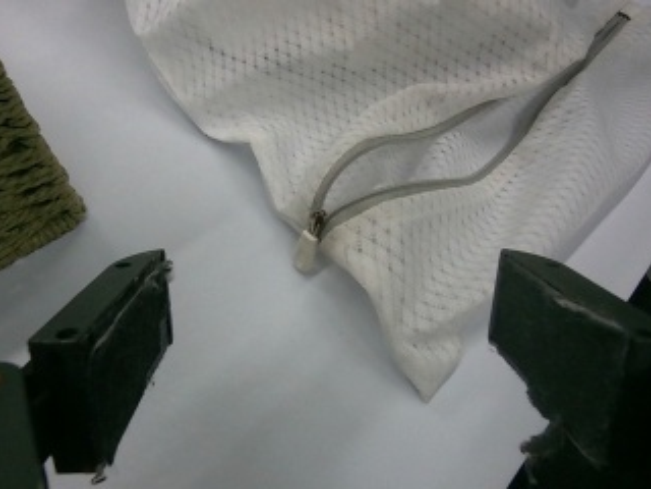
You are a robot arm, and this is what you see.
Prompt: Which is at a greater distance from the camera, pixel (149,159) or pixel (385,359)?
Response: pixel (149,159)

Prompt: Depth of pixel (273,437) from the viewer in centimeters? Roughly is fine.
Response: 15

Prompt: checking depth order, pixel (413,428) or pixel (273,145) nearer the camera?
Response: pixel (413,428)

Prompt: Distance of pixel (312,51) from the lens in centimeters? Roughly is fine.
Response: 23

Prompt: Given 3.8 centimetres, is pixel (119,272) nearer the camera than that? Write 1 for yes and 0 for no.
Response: 0

